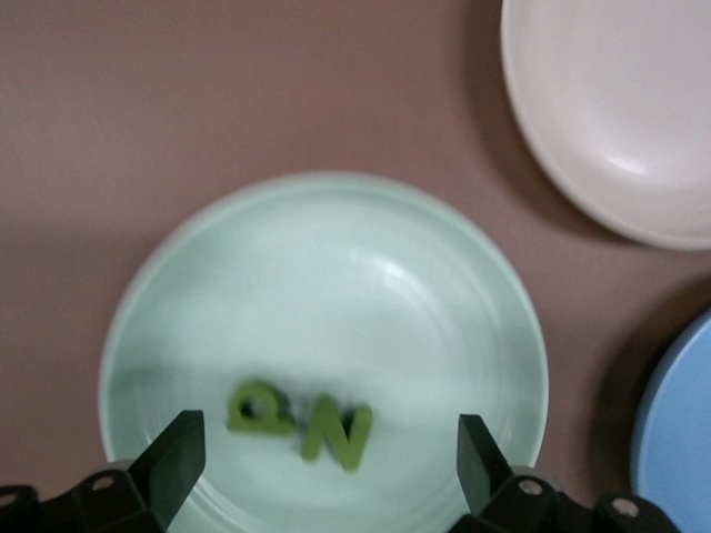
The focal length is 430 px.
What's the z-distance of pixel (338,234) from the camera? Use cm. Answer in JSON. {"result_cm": 19.8}
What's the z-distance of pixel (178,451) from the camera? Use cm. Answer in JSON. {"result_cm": 13.0}
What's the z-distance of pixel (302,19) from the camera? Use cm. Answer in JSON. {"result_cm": 19.5}
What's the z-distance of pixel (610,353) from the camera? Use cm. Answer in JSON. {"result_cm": 22.0}
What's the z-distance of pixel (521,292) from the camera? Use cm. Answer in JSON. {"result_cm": 19.0}
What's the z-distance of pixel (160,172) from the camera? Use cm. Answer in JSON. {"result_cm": 19.4}
